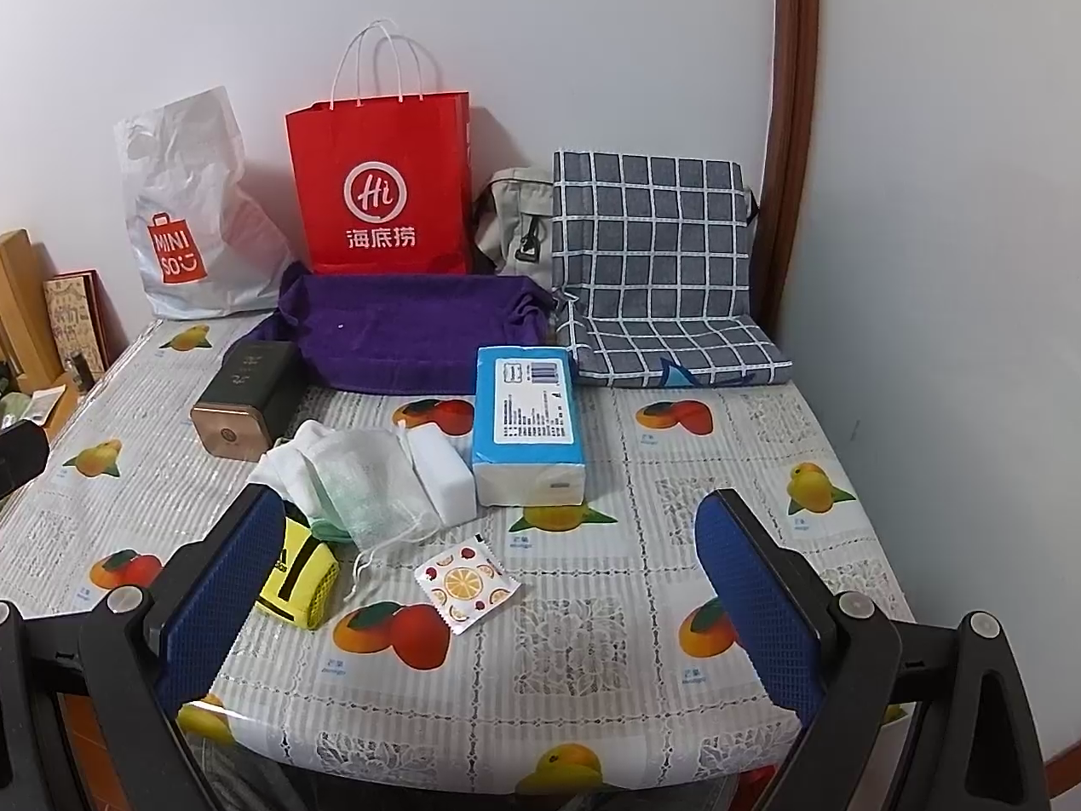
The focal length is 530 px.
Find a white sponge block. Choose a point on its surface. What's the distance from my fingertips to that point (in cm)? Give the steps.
Where the fingertips would meet: at (495, 489), depth ~ 12.9 cm
White sponge block: at (439, 467), depth ~ 40.5 cm
Ahead = object depth - fingertip depth = 40.5 - 12.9 = 27.6 cm
Right of the fingertips ~ -4.1 cm
Down from the fingertips ~ 5.9 cm
Total distance = sqrt(ahead**2 + right**2 + down**2) = sqrt(27.6**2 + (-4.1)**2 + 5.9**2) = 28.5 cm
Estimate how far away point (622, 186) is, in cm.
61.9
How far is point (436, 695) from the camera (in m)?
0.29
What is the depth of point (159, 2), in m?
0.60
